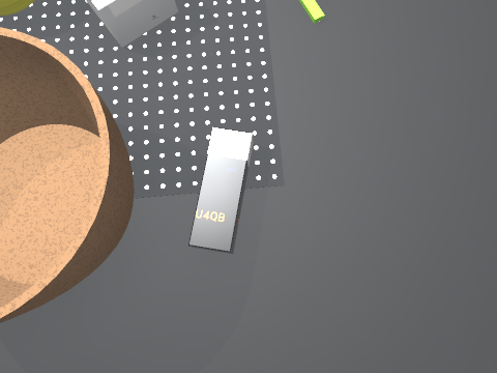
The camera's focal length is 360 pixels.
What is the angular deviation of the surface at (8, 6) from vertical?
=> 12 degrees
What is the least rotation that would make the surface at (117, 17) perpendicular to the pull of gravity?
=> 90 degrees
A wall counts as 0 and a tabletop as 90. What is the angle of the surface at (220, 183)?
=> 90 degrees
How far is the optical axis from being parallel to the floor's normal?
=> 13 degrees
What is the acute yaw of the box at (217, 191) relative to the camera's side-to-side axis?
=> 80 degrees
